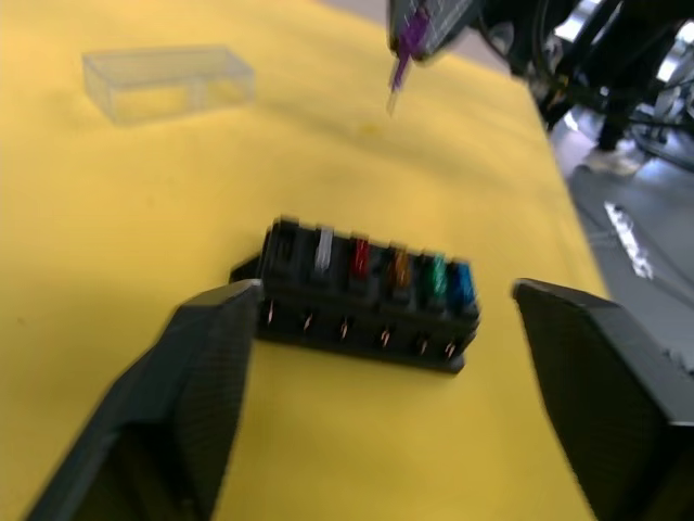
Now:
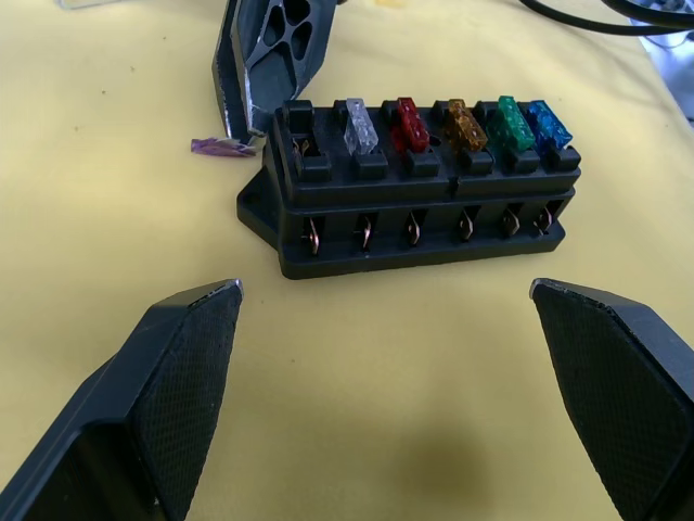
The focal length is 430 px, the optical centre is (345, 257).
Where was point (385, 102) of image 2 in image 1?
[351, 237]
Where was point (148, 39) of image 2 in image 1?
[164, 152]
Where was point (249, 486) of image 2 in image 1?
out of view
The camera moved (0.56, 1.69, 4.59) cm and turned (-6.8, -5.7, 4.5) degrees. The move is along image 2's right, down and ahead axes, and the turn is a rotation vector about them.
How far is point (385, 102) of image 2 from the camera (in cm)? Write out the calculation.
Same point in image 1: (351, 237)
Lens distortion: small
Corrected for the turn = (351, 237) rotated by (6.8, 5.7, -4.5) degrees = (391, 183)
Parallax in y = 183 − 102 = 81 px
Pixels from centre = 183 − 257 = -74 px
Depth = (focal length × move down − pixels from centre × move ahead) ÷ parallax = (430 × 1.69 − (-74) × 4.59) ÷ 81 = (726.7 − (-339.66)) ÷ 81 = 1066.36 ÷ 81 = 13.2 cm
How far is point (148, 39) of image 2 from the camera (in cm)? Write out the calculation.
Same point in image 1: (164, 152)
Lens distortion: small
Corrected for the turn = (164, 152) rotated by (6.8, 5.7, -4.5) degrees = (198, 114)
Parallax in y = 114 − 39 = 75 px
Pixels from centre = 114 − 257 = -143 px
Depth = (focal length × move down − pixels from centre × move ahead) ÷ parallax = (430 × 1.69 − (-143) × 4.59) ÷ 75 = (726.7 − (-656.37)) ÷ 75 = 1383.07 ÷ 75 = 18.4 cm
